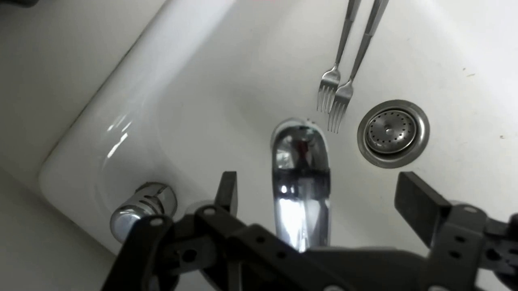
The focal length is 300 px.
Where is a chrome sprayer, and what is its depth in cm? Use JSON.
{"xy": [143, 208], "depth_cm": 26.0}
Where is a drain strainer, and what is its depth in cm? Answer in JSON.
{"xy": [392, 133], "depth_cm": 48.5}
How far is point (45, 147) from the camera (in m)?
0.304
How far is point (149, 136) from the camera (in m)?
0.298
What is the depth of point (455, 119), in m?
0.466
